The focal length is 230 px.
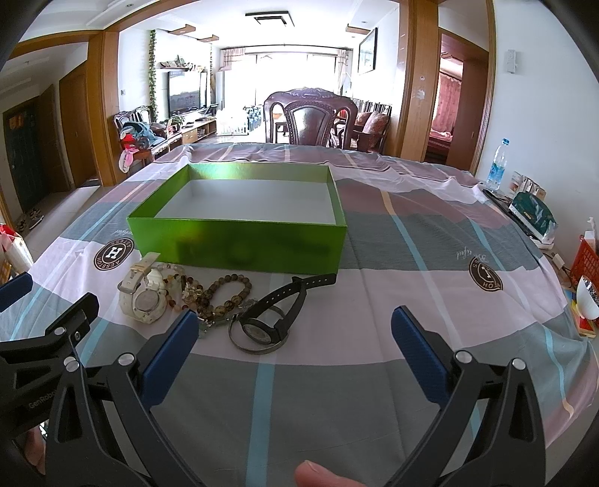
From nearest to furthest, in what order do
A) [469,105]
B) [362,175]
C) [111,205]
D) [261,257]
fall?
[261,257]
[111,205]
[362,175]
[469,105]

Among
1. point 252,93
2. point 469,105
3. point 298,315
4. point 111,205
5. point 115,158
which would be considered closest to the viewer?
point 298,315

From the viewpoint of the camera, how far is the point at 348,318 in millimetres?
239

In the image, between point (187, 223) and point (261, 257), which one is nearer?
point (187, 223)

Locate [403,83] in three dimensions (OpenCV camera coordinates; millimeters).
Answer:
(1061, -1583, 1686)

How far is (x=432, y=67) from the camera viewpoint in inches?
56.43

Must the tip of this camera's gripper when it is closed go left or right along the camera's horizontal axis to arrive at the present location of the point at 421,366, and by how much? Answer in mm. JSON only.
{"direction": "right", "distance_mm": 48}

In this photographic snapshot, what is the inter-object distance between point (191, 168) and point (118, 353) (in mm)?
356

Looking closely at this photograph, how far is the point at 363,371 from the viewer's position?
0.187 meters

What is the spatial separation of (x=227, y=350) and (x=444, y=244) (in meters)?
0.381

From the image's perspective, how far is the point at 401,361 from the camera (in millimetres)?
193

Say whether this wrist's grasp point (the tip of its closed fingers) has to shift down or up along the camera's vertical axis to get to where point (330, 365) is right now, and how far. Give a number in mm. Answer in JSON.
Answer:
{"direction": "down", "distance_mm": 77}

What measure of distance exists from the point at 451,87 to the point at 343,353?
656.5 cm

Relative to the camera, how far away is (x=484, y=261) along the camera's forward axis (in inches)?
12.71

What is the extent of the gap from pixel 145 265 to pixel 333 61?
622.6 cm

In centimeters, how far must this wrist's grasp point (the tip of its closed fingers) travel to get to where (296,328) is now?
10.9

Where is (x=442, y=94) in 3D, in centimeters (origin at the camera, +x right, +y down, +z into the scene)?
(357.0, -363.5, 388.4)

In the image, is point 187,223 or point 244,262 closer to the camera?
point 187,223

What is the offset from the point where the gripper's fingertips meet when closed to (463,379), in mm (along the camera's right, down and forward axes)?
(52, 7, -80)

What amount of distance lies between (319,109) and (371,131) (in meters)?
1.789

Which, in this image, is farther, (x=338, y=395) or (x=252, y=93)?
(x=252, y=93)

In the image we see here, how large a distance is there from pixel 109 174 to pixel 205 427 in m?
3.609

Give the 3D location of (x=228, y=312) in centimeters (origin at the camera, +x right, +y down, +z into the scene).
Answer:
(-7.3, 7.4, 23.5)

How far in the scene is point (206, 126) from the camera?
4.128 m

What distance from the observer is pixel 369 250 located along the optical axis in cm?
33.4

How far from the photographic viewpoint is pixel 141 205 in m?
0.270

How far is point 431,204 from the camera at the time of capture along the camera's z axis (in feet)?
1.505
